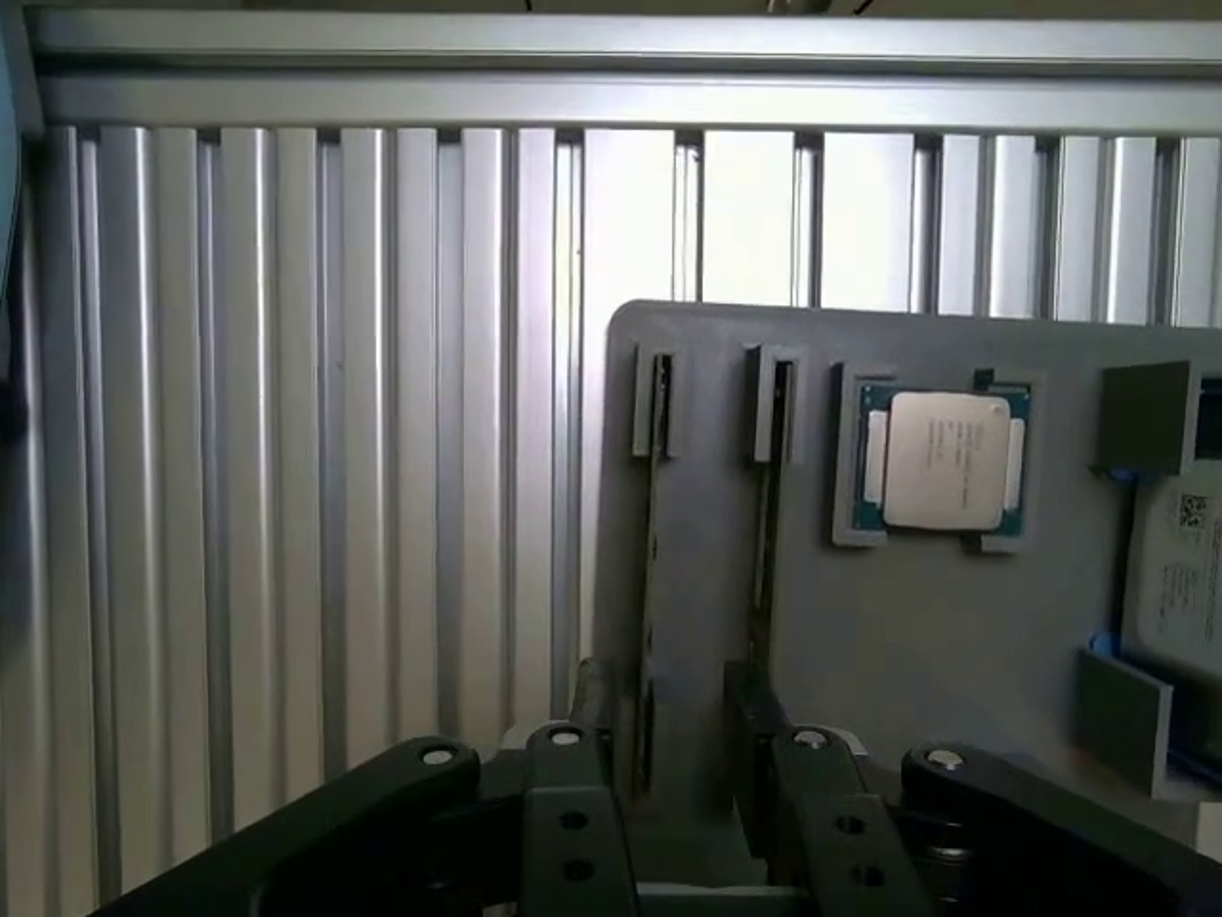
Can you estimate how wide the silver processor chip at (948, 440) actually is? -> 3.8 cm
